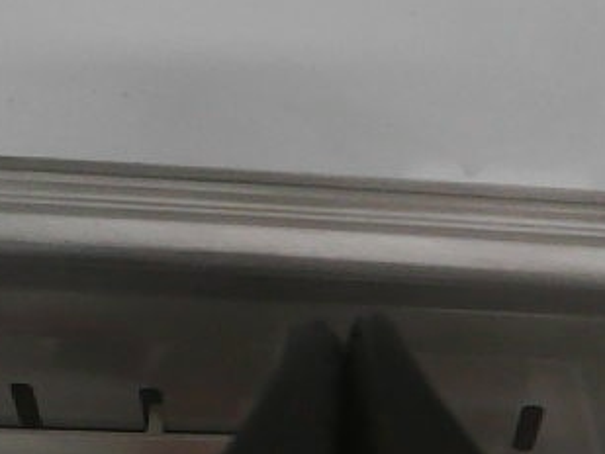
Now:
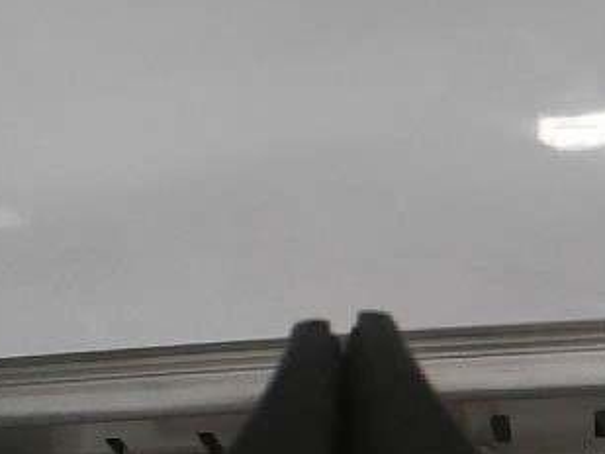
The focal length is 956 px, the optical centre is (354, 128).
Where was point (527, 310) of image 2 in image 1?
[345, 163]
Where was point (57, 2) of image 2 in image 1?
out of view
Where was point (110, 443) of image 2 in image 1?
out of view
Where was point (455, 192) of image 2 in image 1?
out of view
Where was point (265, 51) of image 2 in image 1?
out of view
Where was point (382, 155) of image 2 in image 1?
out of view
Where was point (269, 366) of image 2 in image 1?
out of view
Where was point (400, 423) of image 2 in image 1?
on the gripper
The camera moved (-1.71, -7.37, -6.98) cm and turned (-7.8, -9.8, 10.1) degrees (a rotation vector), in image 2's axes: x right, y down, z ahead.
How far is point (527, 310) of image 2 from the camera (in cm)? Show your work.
Match in image 1: (345, 163)
Lens distortion: small
Corrected for the turn = (345, 163) rotated by (7.8, 9.8, -10.1) degrees = (504, 19)
Shift in y = 19 - 310 = -291 px
Pixels from centre = 19 - 128 = -109 px
Depth = (focal length * move down - pixels from centre * move ahead) / shift = (956 * (-7.37) - (-109) * (-6.98)) / (-291) = (-7045.72 - 760.82) / (-291) = -7806.54 / (-291) = 26.8 cm
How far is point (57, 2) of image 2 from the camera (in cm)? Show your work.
Match in image 1: out of view, so can't triangulate
Depth: about 28.4 cm
